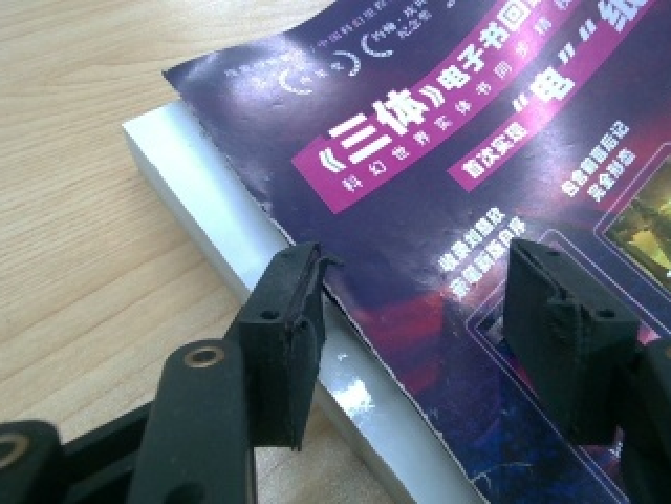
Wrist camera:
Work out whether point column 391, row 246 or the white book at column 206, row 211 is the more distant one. white book at column 206, row 211
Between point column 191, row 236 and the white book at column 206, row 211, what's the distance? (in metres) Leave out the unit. 0.020
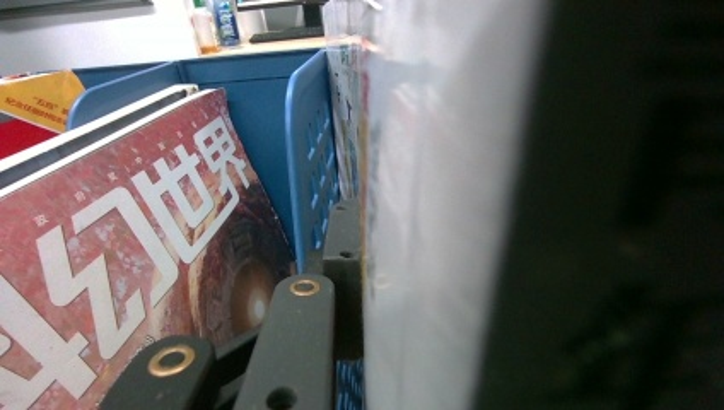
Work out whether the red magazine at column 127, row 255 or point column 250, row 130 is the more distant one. point column 250, row 130
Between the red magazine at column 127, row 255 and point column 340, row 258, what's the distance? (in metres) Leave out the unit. 0.077
